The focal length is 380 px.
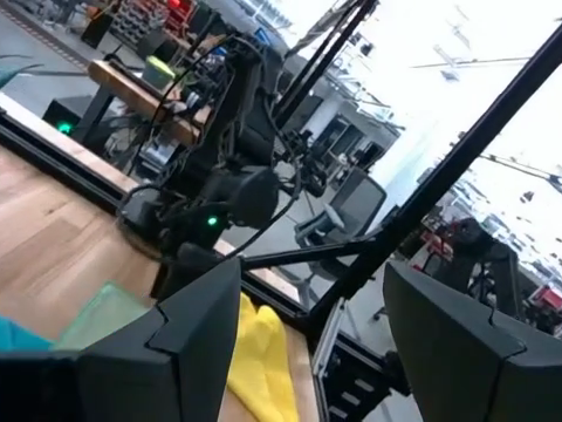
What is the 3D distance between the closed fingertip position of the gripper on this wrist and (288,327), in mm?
676

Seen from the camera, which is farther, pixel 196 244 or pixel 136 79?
pixel 136 79

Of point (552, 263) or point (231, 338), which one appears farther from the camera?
point (552, 263)

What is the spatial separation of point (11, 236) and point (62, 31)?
5.505 metres

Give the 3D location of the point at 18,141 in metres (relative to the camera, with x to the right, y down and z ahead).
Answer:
(-0.442, -0.117, 0.637)

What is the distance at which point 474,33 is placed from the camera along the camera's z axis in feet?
14.960

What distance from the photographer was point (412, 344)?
0.086 meters

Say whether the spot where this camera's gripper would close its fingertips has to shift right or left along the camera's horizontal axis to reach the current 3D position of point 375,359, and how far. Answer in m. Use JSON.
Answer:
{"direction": "right", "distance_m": 0.200}

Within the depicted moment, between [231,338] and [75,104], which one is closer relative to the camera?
[231,338]

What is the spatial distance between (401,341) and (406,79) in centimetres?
538.2

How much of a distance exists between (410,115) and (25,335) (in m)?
5.135

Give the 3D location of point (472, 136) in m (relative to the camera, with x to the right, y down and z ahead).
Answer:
(0.331, -0.128, 0.650)

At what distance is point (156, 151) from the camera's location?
279.2cm

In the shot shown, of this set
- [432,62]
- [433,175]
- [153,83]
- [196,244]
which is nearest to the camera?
[196,244]

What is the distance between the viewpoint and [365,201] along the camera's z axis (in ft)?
10.463

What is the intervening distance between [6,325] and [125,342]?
386 millimetres

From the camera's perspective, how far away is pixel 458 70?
15.685ft

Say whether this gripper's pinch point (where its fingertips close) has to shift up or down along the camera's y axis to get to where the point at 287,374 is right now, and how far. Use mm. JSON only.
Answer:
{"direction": "down", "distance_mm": 239}

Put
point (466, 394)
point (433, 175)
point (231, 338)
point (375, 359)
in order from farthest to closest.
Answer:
1. point (375, 359)
2. point (433, 175)
3. point (231, 338)
4. point (466, 394)

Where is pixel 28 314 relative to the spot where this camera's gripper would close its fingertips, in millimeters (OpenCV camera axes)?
(-280, 90, 293)

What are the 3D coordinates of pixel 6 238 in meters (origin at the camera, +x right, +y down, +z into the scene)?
(-0.341, 0.034, 0.470)

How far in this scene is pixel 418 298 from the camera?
82 millimetres

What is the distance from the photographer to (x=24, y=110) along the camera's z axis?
75.4 centimetres

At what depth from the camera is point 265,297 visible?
75.5cm

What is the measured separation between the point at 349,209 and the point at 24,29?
414.9 centimetres

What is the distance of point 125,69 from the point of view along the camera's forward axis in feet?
5.732

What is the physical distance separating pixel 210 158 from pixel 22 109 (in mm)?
422
